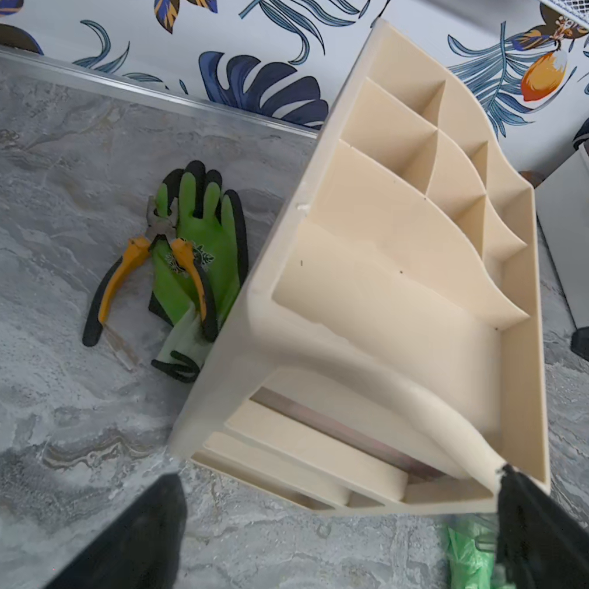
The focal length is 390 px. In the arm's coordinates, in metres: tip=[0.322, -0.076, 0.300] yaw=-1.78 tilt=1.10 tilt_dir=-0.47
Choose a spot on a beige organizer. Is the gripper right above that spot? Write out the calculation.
Beige organizer: at (293, 416)
Where the gripper would land: (183, 529)
Gap right in the picture ≈ 0.028 m
Gap up in the picture ≈ 0.049 m
Picture right, in the arm's axes = (cos(yaw), sin(yaw)) = (cos(-1.78), sin(-1.78)) = (-0.208, -0.978)
Picture up, in the arm's axes = (-sin(yaw), cos(yaw)) = (0.978, -0.208)
Move = gap right × picture right + gap up × picture up = 0.028 × (-0.208, -0.978) + 0.049 × (0.978, -0.208) = (0.042, -0.038) m
Target = tip + move = (0.322, -0.076) + (0.042, -0.038) = (0.364, -0.114) m
Length of the move = √(0.042² + (-0.038)²) = 0.057 m
Lined up (within 0.02 m)? 0.057 ≥ 0.02, so no
